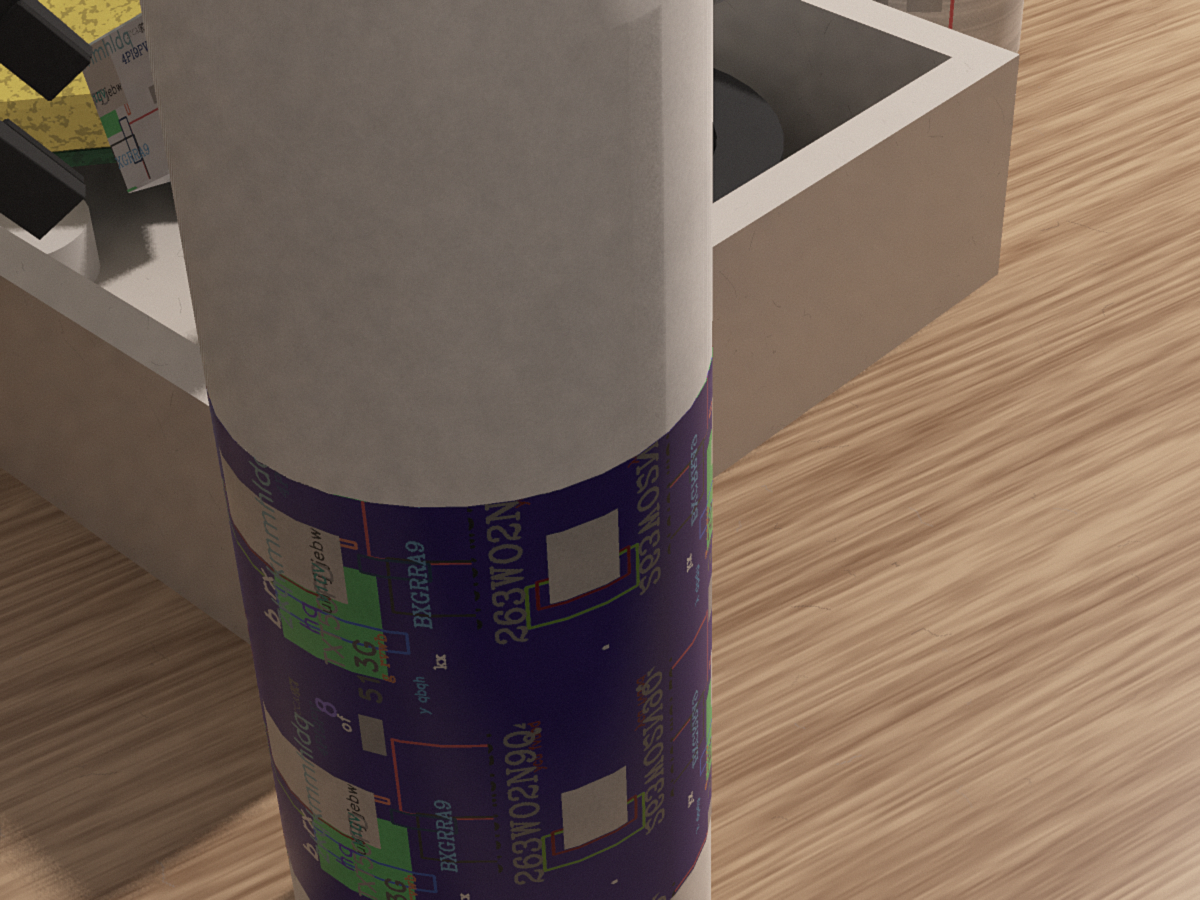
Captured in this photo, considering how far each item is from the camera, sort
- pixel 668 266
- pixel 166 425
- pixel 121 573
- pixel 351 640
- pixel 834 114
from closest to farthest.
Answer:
pixel 668 266, pixel 351 640, pixel 166 425, pixel 121 573, pixel 834 114

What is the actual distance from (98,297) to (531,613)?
0.724 ft

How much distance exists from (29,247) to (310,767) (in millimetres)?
215

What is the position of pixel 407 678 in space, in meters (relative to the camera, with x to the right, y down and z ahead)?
(-0.033, 0.039, 0.372)

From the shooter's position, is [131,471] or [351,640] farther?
[131,471]

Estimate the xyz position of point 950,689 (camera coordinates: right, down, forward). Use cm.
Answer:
(8.5, 5.8, 53.2)

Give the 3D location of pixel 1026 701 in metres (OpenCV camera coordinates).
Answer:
(0.103, 0.060, 0.528)

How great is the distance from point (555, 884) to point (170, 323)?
1.002ft

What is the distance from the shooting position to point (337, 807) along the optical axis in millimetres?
402

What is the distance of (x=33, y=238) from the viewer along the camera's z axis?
664mm

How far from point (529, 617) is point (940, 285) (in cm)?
31.6

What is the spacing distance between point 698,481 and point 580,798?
0.205ft

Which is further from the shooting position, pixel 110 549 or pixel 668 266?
pixel 110 549

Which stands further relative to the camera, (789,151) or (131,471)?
(789,151)

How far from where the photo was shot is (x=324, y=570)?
1.192ft

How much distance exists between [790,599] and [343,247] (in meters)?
0.263

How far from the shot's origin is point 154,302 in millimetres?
669

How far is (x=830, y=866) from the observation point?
0.489 meters

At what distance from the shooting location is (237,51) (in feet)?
1.004

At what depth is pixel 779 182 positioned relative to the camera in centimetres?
57.6

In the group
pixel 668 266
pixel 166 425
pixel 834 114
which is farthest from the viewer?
pixel 834 114

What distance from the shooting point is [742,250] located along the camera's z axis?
0.563 meters

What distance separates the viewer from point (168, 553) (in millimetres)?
560
